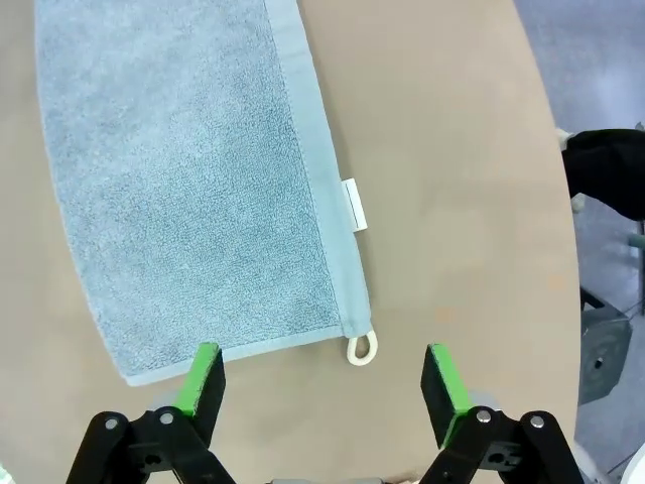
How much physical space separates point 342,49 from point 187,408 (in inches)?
7.83

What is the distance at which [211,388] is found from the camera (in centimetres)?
12.1

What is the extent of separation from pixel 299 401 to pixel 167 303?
0.108m

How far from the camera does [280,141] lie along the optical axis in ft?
0.656

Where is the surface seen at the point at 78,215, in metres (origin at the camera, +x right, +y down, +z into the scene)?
(-0.160, -0.023, 0.199)

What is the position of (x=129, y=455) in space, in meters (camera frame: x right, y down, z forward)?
(-0.059, 0.062, 0.087)

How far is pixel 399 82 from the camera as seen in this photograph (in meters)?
0.200

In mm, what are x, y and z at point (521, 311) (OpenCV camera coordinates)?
(140, 43, 231)

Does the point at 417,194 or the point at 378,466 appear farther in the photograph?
the point at 378,466

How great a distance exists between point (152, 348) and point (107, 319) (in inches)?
1.47

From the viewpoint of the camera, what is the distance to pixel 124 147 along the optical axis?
19.5cm

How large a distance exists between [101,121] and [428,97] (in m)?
0.204

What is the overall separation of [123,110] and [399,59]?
172 mm

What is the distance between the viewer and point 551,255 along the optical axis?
8.89 inches

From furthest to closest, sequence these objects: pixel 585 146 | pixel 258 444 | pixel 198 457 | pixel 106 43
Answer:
1. pixel 585 146
2. pixel 258 444
3. pixel 106 43
4. pixel 198 457

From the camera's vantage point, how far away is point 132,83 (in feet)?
0.617

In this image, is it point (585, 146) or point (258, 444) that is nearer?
point (258, 444)

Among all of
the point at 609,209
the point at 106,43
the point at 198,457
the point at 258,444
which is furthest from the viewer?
the point at 609,209

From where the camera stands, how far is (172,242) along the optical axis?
20.7 cm

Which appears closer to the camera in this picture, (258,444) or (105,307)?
(105,307)

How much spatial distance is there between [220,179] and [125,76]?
0.312 feet

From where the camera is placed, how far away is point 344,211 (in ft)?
0.680

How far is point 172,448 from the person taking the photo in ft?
0.281
